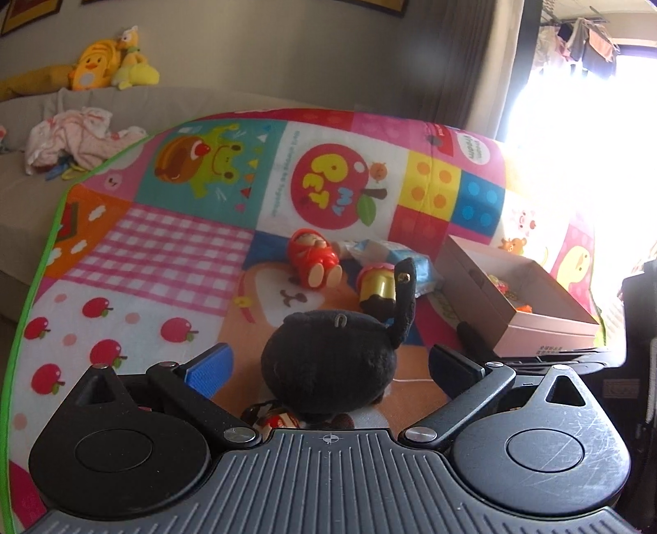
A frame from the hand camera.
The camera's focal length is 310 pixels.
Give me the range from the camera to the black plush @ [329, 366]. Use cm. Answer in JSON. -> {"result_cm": 17.2}
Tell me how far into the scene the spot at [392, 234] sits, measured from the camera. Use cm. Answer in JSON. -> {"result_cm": 47.9}
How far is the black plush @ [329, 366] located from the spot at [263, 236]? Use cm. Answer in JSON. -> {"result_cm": 28.8}
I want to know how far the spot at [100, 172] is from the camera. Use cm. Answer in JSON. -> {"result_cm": 37.8}
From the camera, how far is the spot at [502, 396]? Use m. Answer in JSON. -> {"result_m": 0.081}
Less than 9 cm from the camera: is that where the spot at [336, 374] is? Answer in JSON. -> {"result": false}
